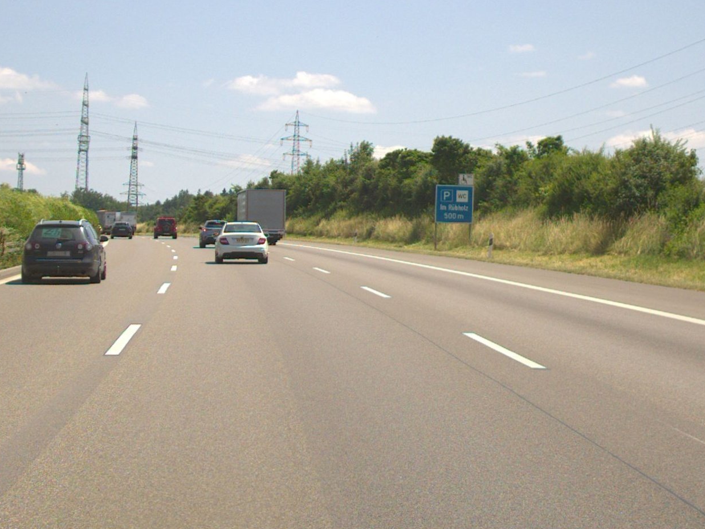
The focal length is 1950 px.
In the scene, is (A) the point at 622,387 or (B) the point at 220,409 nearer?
(B) the point at 220,409

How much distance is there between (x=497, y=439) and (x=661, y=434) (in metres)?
1.32

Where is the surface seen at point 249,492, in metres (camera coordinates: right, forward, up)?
(-0.57, 10.68, -1.24)

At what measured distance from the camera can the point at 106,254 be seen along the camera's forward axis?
139ft

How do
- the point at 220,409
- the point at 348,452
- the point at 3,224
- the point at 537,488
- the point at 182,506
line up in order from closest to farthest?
the point at 182,506 < the point at 537,488 < the point at 348,452 < the point at 220,409 < the point at 3,224

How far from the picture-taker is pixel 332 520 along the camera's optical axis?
983cm

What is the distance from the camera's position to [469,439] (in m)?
13.4

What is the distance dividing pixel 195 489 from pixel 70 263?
104 ft

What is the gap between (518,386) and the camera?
17.6 meters

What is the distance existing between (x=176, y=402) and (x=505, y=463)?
4.36 meters

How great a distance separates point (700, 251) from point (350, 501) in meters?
50.7

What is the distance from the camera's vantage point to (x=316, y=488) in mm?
10905

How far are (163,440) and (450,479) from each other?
2.47m

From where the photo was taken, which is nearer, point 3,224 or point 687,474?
point 687,474

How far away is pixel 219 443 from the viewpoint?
13.2 metres

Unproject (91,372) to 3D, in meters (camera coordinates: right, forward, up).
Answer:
(-2.47, 18.40, -1.02)

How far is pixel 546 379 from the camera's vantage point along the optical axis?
18.3 meters

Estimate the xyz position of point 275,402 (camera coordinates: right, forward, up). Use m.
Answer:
(-0.63, 15.93, -1.11)

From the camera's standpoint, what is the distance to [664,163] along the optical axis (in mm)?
71874

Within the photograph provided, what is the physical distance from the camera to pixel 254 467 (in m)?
11.8

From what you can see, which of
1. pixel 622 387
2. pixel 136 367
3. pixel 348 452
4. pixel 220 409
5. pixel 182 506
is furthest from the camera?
pixel 136 367

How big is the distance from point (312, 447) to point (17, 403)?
366 centimetres
